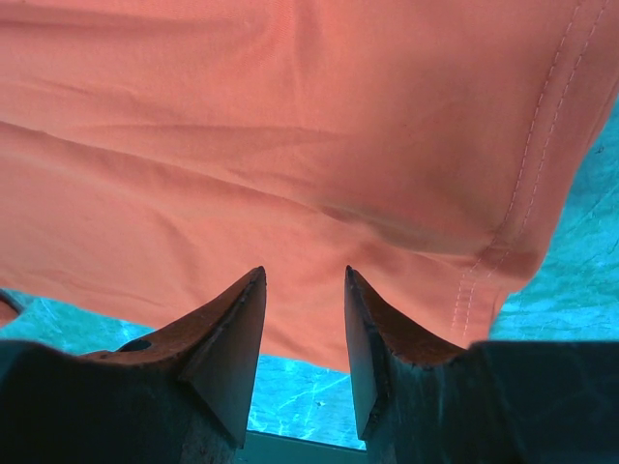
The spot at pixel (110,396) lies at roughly 4.7 cm from the camera.
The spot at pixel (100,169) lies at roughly 17.9 cm from the camera.
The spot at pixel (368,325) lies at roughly 8.9 cm from the camera.
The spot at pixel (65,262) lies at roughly 25.2 cm from the camera.
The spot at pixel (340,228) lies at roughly 17.1 cm from the camera.
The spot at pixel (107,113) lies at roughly 15.3 cm from the camera.
